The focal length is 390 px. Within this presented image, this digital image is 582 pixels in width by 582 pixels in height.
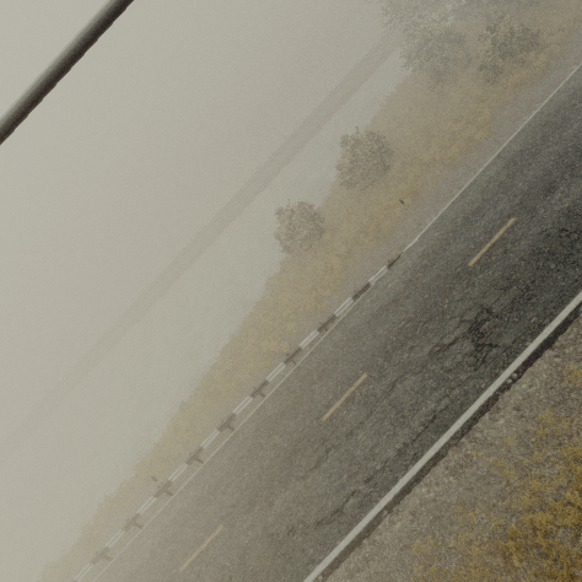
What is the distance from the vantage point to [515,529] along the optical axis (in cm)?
861

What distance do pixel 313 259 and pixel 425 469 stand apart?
44.6 feet

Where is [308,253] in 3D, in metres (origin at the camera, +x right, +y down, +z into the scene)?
(0.95, -2.23, 23.61)

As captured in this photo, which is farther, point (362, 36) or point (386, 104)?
point (362, 36)

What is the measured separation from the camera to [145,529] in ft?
54.8

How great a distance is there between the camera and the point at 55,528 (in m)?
24.2

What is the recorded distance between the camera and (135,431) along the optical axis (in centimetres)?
2549

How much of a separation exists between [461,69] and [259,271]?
1837 cm

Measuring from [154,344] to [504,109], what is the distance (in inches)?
1203

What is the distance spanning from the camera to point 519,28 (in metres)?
20.7

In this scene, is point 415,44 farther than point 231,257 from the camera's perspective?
No

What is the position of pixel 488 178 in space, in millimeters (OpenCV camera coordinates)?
(7978, -4605, 16839)

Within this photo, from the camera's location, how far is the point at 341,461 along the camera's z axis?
1235cm

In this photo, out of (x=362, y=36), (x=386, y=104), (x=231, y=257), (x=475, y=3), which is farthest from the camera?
(x=362, y=36)

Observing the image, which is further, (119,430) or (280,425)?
(119,430)

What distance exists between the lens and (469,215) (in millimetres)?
16022

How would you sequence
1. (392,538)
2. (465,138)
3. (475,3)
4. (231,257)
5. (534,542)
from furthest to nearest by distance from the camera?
1. (231,257)
2. (475,3)
3. (465,138)
4. (392,538)
5. (534,542)

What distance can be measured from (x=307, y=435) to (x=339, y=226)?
42.9 feet

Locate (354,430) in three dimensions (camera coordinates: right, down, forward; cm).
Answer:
(196, 446, 1279)

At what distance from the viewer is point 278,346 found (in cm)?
1872
